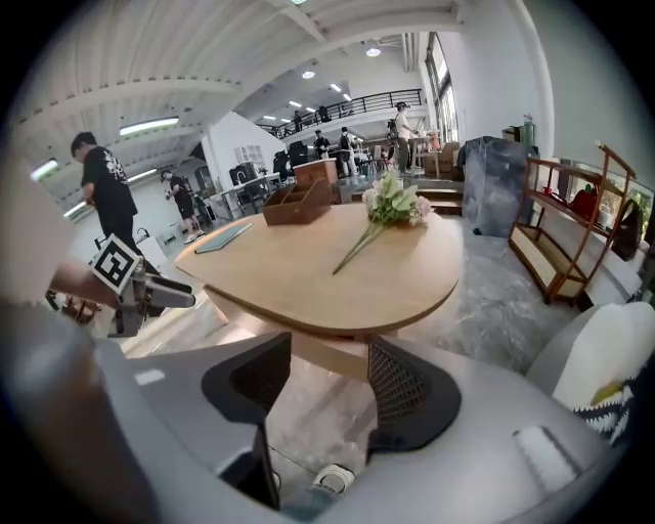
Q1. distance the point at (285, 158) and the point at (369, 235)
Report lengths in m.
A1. 3.942

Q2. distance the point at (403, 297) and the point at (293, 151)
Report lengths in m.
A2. 3.962

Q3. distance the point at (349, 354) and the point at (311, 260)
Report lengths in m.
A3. 0.165

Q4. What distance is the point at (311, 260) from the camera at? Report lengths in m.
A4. 0.269

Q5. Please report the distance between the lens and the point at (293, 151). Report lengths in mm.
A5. 3079

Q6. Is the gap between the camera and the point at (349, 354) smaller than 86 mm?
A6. no

